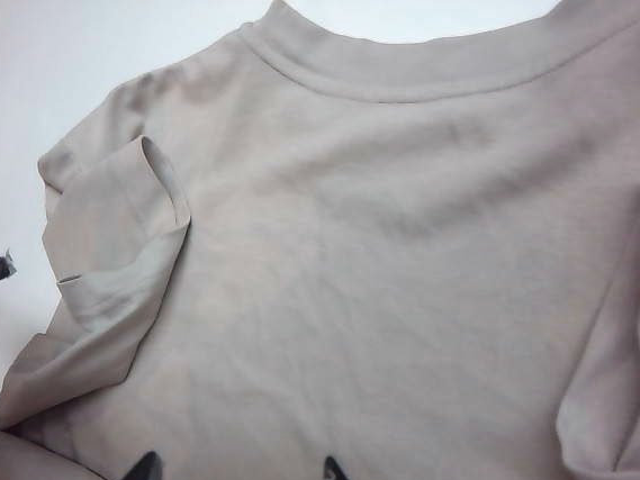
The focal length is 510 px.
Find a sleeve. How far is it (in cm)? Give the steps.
Pixel: (116, 205)
Edges: (76, 396), (135, 79)
Span in pixels = sqrt((135 - 76)^2 + (396 - 79)^2) = 322 px
Real span: about 20.6 cm
Distance = focal length * real span / span in pixels = 510 * 20.6 / 322 = 32.6 cm
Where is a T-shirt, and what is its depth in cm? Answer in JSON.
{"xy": [353, 250], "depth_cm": 22.5}
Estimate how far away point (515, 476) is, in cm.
17.1
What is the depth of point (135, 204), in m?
0.31
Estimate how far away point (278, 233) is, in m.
0.25
